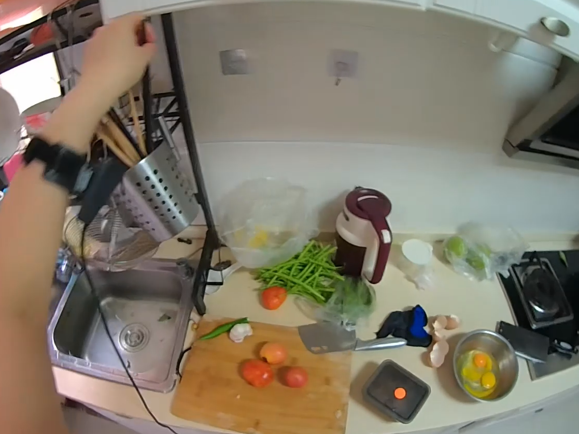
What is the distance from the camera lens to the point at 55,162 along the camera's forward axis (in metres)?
0.217

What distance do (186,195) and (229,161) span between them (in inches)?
16.44

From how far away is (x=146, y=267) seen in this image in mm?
932

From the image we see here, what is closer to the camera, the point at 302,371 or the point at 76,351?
the point at 302,371

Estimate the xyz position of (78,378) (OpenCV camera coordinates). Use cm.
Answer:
(-55.3, 42.7, 62.7)

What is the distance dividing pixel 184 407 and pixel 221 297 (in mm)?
314

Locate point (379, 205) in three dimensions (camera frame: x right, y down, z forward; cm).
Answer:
(21.7, -2.8, 75.0)

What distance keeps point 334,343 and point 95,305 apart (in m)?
0.808

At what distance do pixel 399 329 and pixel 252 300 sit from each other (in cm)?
38.9

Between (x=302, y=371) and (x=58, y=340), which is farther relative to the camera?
(x=58, y=340)

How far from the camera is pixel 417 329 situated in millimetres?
727

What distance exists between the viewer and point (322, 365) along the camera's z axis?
2.175 feet

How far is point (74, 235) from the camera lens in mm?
867

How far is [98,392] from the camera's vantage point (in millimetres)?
630

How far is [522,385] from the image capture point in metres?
0.588

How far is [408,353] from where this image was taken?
2.247 feet

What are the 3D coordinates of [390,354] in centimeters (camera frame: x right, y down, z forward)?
(24.1, 32.3, 68.1)

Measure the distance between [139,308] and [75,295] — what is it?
0.232 m

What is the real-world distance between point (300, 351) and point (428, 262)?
1.532 feet

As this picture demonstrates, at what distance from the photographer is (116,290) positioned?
0.956 meters
